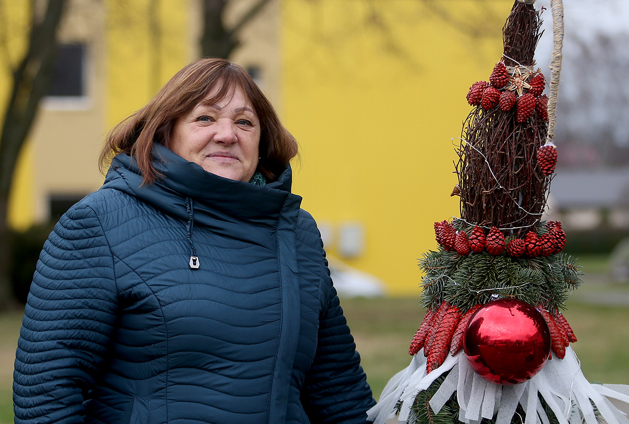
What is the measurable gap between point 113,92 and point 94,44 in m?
6.23

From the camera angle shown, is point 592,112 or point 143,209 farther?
point 592,112

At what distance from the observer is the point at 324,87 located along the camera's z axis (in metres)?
24.2

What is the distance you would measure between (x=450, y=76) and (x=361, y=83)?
2.38m

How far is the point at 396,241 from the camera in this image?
80.6 ft

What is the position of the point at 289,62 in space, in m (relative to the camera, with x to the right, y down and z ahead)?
(-0.66, -3.87, 23.63)

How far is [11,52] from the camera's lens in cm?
2065

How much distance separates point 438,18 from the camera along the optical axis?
13467 mm

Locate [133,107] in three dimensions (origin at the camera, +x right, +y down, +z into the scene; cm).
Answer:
(-456, -262, 2298)

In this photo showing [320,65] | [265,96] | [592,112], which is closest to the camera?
[265,96]

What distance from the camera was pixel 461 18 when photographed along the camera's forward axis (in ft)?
46.8

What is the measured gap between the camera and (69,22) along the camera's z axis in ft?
55.5

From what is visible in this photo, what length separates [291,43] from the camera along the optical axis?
79.2 feet

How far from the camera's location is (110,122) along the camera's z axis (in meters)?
24.1

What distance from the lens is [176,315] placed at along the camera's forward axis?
2.06 meters

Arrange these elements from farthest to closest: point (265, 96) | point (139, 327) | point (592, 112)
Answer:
1. point (592, 112)
2. point (265, 96)
3. point (139, 327)

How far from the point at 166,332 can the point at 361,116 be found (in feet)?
73.1

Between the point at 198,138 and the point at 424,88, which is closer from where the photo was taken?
the point at 198,138

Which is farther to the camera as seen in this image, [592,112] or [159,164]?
[592,112]

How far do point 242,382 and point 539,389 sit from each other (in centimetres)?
71

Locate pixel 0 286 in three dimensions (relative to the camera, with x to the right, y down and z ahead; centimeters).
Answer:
(-512, 122, 1476)

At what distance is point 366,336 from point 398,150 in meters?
13.5

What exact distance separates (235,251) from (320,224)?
21041 millimetres
